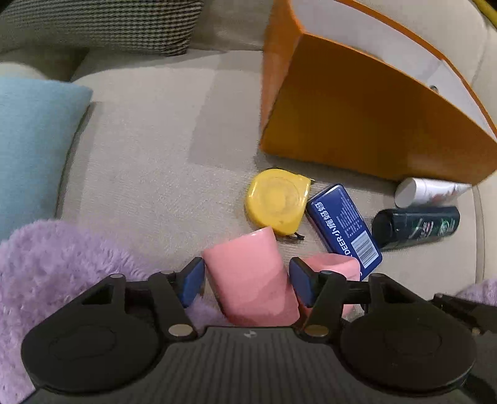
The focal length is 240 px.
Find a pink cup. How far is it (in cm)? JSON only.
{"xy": [254, 291], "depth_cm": 12.7}
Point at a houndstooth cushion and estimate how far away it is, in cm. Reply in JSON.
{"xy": [135, 25], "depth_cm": 18.9}
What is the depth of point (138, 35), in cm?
20.1
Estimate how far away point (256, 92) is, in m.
0.224
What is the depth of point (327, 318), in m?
0.066
